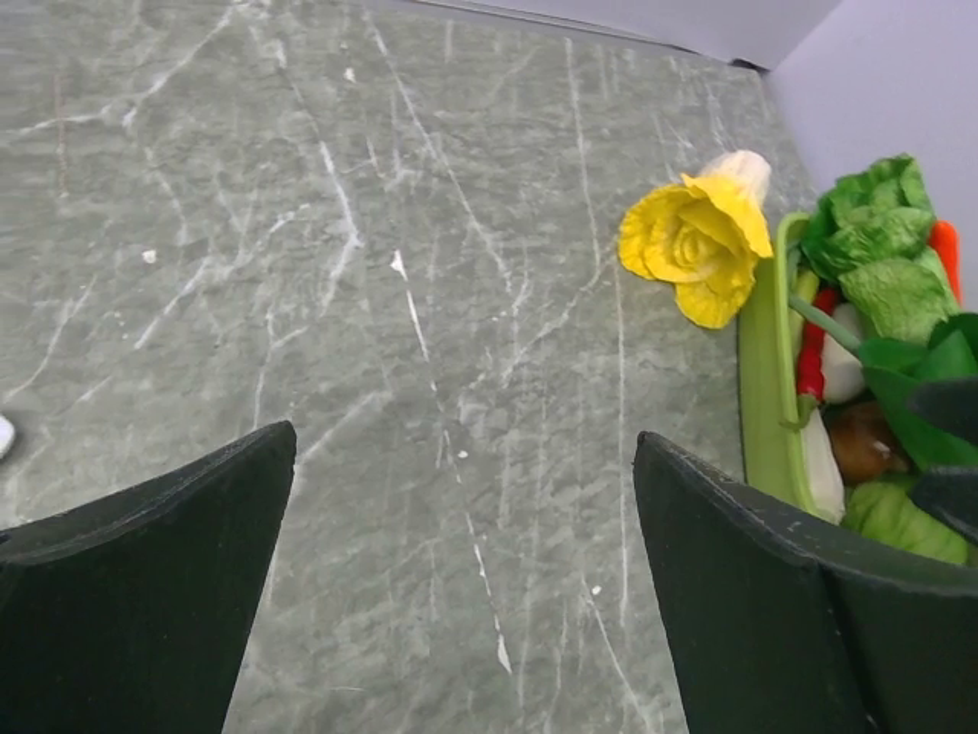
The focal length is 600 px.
The green tray at pixel <769, 405> closer than 0.81 m to the fingertips?
Answer: Yes.
